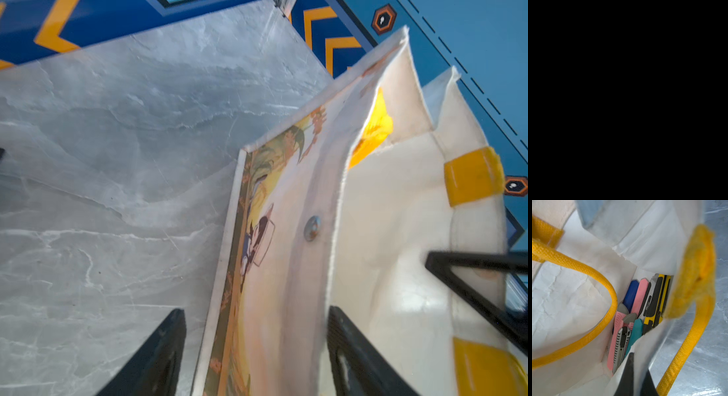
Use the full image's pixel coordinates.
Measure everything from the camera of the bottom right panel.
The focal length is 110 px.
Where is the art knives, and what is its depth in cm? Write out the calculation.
Position in the image: (641, 300)
Endpoints: (634, 312), (645, 278)
Span in pixels = sqrt((645 - 634)**2 + (312 - 278)**2) = 36 px
Real span ~ 6.0 cm
Depth = focal length * real span / span in pixels = 110 * 6.0 / 36 = 18.3 cm
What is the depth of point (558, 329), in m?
0.139
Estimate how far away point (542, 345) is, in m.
0.131
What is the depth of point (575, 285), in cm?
12.8
